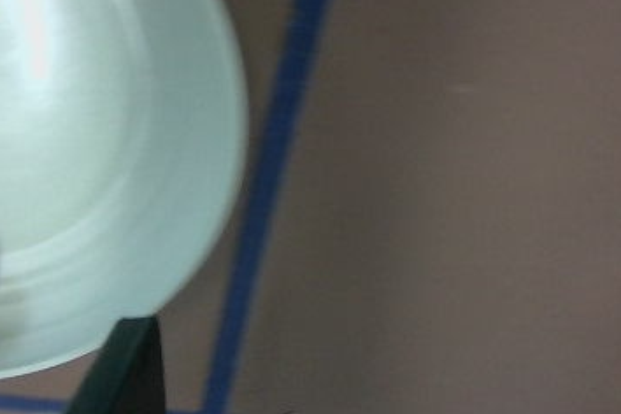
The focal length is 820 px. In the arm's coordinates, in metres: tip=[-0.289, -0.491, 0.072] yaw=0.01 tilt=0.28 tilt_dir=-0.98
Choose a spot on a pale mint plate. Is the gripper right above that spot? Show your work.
Pale mint plate: at (7, 83)
Going straight down, the gripper lands at: (348, 150)
Offset right in the picture ≈ -0.088 m
Offset up in the picture ≈ 0.028 m
Picture right, in the arm's axes = (cos(yaw), sin(yaw)) = (cos(0.01), sin(0.01)) = (1.000, 0.010)
Picture up, in the arm's axes = (-sin(yaw), cos(yaw)) = (-0.010, 1.000)
Move = offset right * picture right + offset up * picture up = -0.088 * (1.000, 0.010) + 0.028 * (-0.010, 1.000) = (-0.088, 0.027) m
Target = tip + move = (-0.289, -0.491) + (-0.088, 0.027) = (-0.377, -0.464) m
Length of the move = sqrt((-0.088)^2 + 0.027^2) = 0.092 m
Lined up (within 0.02 m)? 0.092 >= 0.02, so no
